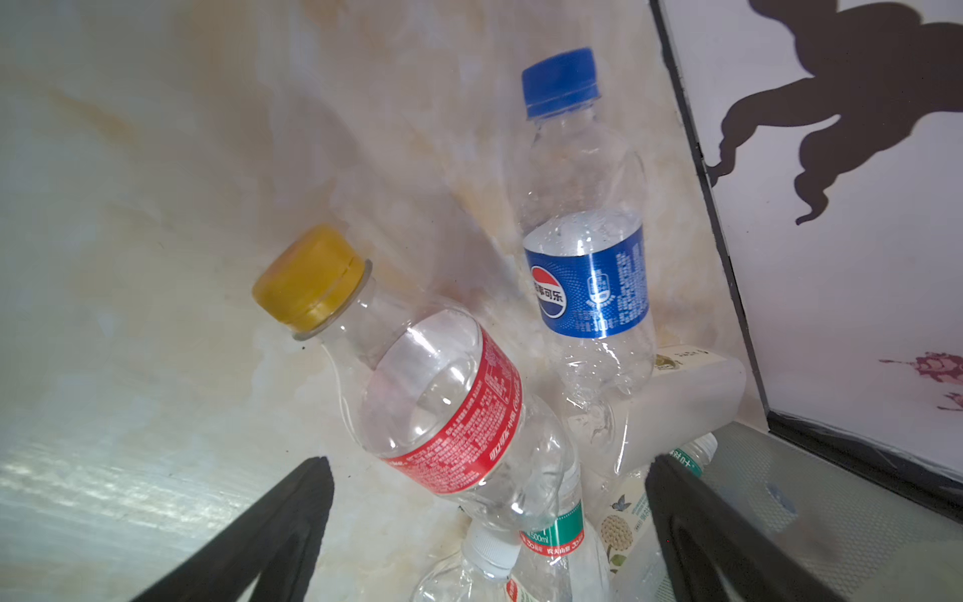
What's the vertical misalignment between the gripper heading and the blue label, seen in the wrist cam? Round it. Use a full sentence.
Measured in the wrist cam image, the blue label's vertical distance from the end effector's aim line is 2 cm up.
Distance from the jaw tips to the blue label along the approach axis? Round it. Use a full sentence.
In the pointing direction, the distance still to close between the jaws and the blue label is 7 cm.
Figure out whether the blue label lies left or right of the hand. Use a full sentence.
For alignment with the blue label, the direction of travel is right.
